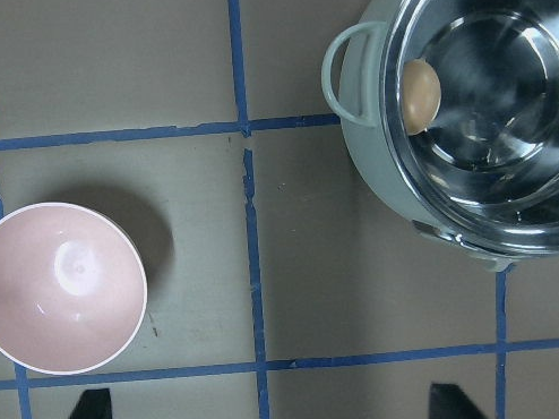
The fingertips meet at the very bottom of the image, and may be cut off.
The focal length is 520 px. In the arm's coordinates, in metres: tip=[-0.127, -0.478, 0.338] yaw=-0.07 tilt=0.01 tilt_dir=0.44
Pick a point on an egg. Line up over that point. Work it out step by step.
Egg: pixel (420, 80)
Where the gripper would land: (237, 234)
Offset right in the image: about 0.142 m
Offset up in the image: about 0.129 m
Image right, in the arm's axes = (cos(yaw), sin(yaw)) = (cos(-0.07), sin(-0.07)) = (0.998, -0.070)
Image up, in the arm's axes = (-sin(yaw), cos(yaw)) = (0.070, 0.998)
Move = offset right * image right + offset up * image up = 0.142 * (0.998, -0.070) + 0.129 * (0.070, 0.998) = (0.151, 0.119) m
Target = tip + move = (-0.127, -0.478) + (0.151, 0.119) = (0.024, -0.359) m
Distance to move = sqrt(0.151^2 + 0.119^2) = 0.192 m
Lined up before moving (within 0.02 m)? 0.192 >= 0.02, so no
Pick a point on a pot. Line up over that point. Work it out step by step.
Pot: pixel (488, 181)
Where the gripper would land: (237, 234)
Offset right in the image: about 0.216 m
Offset up in the image: about 0.047 m
Image right, in the arm's axes = (cos(yaw), sin(yaw)) = (cos(-0.07), sin(-0.07)) = (0.998, -0.070)
Image up, in the arm's axes = (-sin(yaw), cos(yaw)) = (0.070, 0.998)
Move = offset right * image right + offset up * image up = 0.216 * (0.998, -0.070) + 0.047 * (0.070, 0.998) = (0.219, 0.032) m
Target = tip + move = (-0.127, -0.478) + (0.219, 0.032) = (0.092, -0.446) m
Distance to move = sqrt(0.219^2 + 0.032^2) = 0.221 m
Lined up before moving (within 0.02 m)? 0.221 >= 0.02, so no
